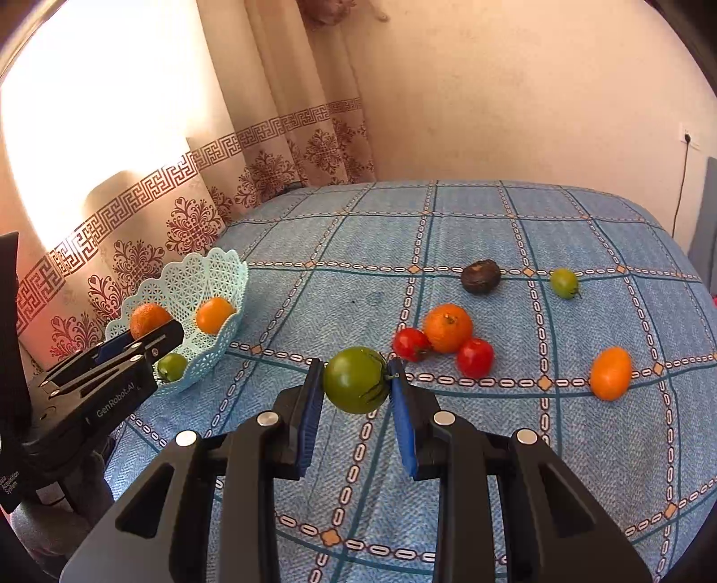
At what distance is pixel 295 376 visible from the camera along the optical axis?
218 mm

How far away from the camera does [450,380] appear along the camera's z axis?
18.9 cm

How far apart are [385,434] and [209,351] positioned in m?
0.143

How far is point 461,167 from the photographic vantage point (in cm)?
94.7

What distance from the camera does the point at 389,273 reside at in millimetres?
295

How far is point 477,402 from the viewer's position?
0.172m

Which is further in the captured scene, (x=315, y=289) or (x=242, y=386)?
(x=315, y=289)

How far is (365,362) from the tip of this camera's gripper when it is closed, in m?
0.025

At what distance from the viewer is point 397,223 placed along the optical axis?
1.192ft

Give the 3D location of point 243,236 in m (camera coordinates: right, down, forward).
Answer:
(-0.194, -0.103, 0.440)

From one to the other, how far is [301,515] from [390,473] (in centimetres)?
6.6

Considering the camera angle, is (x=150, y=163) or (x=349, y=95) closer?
(x=150, y=163)

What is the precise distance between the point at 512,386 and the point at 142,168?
1.940 feet

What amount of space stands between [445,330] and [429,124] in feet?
3.245

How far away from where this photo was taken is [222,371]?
236 mm

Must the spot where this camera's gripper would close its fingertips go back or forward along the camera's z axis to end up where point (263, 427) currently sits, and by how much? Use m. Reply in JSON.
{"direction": "back", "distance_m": 0.058}

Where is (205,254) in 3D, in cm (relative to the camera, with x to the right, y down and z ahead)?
(-28.8, -8.0, 47.3)

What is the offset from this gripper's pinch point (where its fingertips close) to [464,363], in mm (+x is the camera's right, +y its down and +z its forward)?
(75, 11, 50)

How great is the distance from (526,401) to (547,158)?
1.048 metres

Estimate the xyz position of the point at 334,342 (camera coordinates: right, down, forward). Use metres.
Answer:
(-0.019, 0.041, 0.239)

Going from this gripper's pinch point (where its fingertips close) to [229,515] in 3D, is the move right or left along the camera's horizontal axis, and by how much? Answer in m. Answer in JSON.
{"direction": "left", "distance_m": 0.028}

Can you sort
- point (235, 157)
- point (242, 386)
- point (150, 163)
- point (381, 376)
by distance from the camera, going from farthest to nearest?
1. point (235, 157)
2. point (150, 163)
3. point (242, 386)
4. point (381, 376)

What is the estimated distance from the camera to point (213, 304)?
0.260 meters

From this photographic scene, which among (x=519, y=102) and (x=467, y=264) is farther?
(x=519, y=102)

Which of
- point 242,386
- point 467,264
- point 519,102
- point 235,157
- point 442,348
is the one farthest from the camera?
point 519,102

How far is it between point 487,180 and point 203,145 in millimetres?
565

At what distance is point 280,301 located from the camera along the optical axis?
0.296 meters
